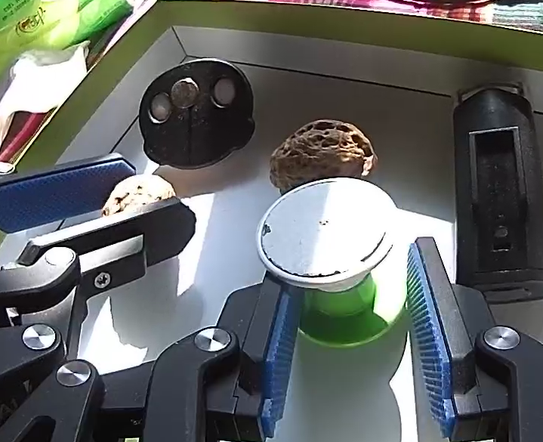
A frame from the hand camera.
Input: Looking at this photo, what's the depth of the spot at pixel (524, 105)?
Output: About 4.7 in
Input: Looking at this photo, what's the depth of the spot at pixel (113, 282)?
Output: About 4.7 in
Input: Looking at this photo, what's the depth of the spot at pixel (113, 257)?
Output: About 4.6 in
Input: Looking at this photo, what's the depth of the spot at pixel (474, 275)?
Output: About 4.2 in
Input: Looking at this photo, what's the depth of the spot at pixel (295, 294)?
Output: About 4.1 in
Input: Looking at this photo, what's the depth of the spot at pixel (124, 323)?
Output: About 5.9 in
